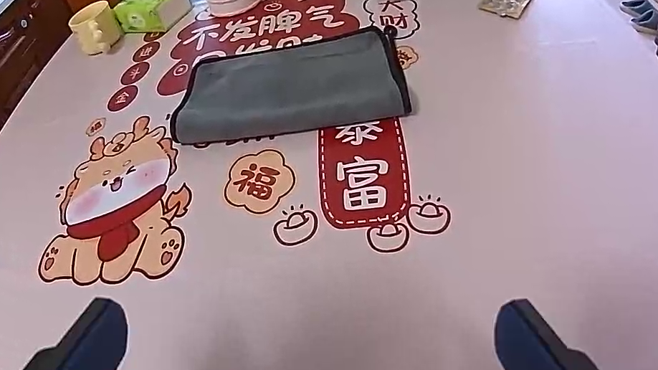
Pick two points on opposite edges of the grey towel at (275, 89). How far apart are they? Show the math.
True size ≈ 29.9 cm
Edges: (180, 105), (401, 68)
Size in pixels = √((401 − 180)² + (105 − 68)²) = 224 px
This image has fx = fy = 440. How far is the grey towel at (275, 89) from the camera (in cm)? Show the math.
Depth = focal length × true size ÷ size in pixels = 440 × 29.9 ÷ 224 = 58.7 cm
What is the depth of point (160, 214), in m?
0.49
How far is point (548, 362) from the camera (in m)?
0.08
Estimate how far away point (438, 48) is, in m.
0.59
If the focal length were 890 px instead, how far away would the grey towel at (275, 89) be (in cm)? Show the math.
Depth = focal length × true size ÷ size in pixels = 890 × 29.9 ÷ 224 = 118.8 cm
